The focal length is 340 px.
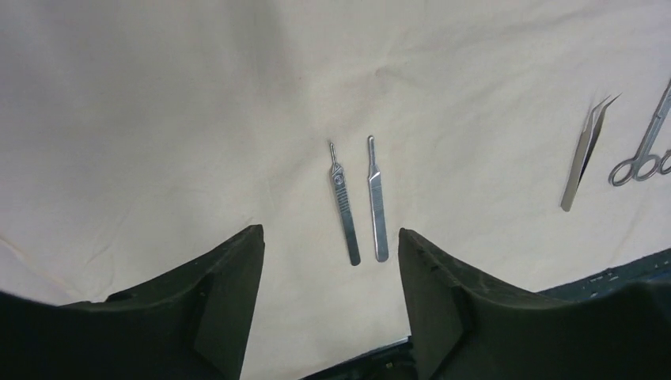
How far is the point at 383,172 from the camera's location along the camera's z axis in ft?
0.829

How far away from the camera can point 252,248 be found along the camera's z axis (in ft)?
0.425

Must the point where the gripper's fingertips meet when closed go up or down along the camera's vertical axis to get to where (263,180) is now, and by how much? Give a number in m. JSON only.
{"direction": "up", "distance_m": 0.026}

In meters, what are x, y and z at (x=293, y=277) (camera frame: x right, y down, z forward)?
(-0.035, 0.071, 0.287)

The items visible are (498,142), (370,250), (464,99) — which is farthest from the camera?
(370,250)

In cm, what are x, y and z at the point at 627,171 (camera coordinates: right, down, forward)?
(28.7, -2.1, 33.1)

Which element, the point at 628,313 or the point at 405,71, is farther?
the point at 405,71

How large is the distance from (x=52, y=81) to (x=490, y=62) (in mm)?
254

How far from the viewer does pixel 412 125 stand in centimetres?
23.8

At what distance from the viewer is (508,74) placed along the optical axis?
23.6 centimetres

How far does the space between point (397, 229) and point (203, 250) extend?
0.154 meters

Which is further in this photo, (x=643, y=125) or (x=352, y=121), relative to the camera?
(x=643, y=125)

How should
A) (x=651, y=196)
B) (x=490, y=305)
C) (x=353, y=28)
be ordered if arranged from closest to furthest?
(x=490, y=305) < (x=353, y=28) < (x=651, y=196)

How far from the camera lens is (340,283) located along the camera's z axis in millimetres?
306

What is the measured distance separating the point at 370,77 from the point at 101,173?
0.171m

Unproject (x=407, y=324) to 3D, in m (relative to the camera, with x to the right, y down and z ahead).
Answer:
(0.080, 0.144, 0.373)

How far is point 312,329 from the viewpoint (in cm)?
33.2

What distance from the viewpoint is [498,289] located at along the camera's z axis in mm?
79

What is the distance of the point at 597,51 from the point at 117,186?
0.339m

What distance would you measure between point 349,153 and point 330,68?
0.059m

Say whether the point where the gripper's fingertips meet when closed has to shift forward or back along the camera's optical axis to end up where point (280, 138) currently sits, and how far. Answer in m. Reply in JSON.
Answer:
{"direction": "forward", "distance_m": 0.068}

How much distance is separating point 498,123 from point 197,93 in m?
0.211

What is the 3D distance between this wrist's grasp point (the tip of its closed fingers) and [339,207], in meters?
0.110

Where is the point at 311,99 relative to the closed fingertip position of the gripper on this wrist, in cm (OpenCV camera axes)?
(-1.2, -7.5, 5.9)

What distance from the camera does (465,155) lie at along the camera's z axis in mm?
265

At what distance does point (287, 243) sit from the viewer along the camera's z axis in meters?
0.265

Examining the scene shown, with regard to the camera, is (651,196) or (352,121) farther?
(651,196)
